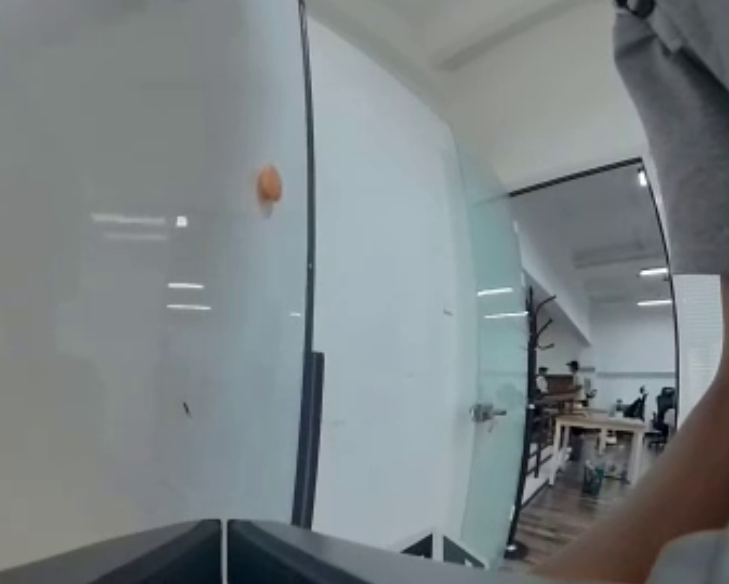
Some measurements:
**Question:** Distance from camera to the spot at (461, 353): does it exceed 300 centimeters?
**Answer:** No.

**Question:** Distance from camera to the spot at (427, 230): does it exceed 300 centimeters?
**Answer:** No.

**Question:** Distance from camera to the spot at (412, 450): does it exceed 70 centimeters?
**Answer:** Yes.

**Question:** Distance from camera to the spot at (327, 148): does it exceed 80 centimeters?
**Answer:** Yes.

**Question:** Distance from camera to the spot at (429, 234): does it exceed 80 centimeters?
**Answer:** Yes.

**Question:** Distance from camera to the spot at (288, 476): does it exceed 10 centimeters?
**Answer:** Yes.

